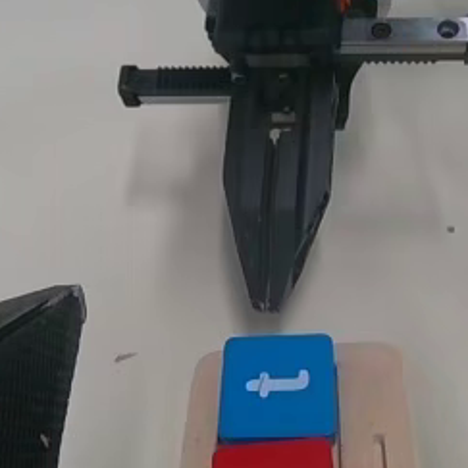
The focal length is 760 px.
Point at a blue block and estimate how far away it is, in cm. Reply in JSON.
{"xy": [276, 386], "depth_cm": 20.3}
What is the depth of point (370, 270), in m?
0.26
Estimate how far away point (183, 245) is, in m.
0.28
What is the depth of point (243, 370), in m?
0.21
